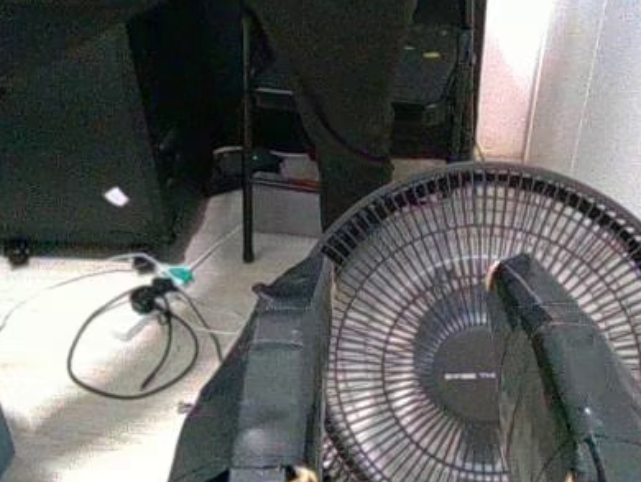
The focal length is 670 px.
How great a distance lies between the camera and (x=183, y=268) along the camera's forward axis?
1339mm

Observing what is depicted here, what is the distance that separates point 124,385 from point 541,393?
45.03 inches

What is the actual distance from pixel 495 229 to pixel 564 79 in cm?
75.0

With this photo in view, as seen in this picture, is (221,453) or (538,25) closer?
(221,453)

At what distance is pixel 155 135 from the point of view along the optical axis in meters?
1.205

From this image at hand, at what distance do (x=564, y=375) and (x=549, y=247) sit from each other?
46.5 cm

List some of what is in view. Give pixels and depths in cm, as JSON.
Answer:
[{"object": "fan grille", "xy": [423, 370], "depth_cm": 55.9}]

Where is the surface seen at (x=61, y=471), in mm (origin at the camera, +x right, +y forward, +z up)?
(-382, 1022, -338)

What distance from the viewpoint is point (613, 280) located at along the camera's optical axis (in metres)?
0.502

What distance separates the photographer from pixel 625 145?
2.806ft

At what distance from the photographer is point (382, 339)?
573 mm

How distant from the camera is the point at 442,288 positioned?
0.545 meters

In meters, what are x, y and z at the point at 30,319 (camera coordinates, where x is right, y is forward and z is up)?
(-0.533, 1.259, -0.143)

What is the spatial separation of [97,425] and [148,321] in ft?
0.721

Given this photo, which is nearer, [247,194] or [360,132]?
[360,132]

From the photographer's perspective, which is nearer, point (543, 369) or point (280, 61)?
point (543, 369)

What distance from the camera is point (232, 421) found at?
7.0cm

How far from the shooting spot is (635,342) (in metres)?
0.507
